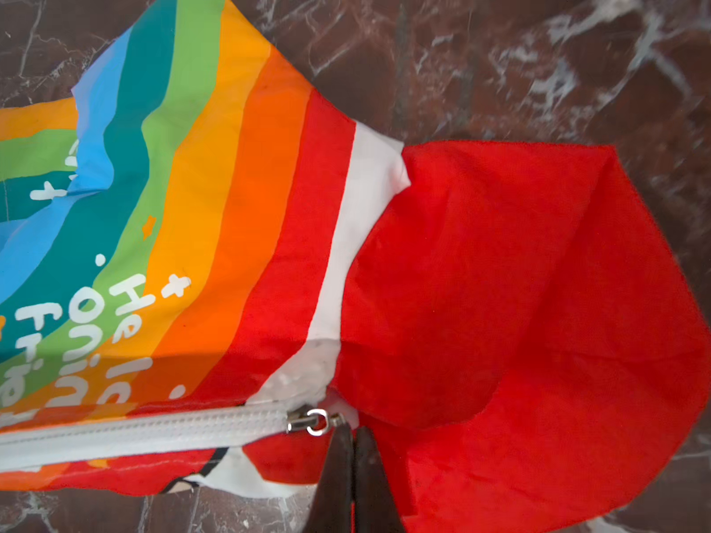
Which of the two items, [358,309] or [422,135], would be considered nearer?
[358,309]

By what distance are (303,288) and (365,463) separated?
0.345 ft

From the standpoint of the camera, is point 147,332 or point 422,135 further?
point 422,135

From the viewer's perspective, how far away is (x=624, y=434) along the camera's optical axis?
143 mm

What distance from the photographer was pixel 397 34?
0.22m

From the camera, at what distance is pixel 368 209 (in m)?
0.17

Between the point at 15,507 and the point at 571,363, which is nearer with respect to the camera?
the point at 571,363

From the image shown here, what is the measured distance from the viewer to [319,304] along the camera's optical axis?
167mm

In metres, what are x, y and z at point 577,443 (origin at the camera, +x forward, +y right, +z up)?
(0.145, 0.105, -0.079)

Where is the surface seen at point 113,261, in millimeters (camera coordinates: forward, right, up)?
(186, -152, 3)

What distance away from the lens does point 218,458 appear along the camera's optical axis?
0.430 ft

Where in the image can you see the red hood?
[534, 300]

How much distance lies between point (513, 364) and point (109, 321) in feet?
0.78

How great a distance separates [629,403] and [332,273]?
156 mm

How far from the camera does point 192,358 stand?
6.59 inches

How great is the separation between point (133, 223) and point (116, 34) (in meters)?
0.22

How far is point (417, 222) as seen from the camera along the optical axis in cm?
16.8

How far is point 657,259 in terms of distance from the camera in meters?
0.16
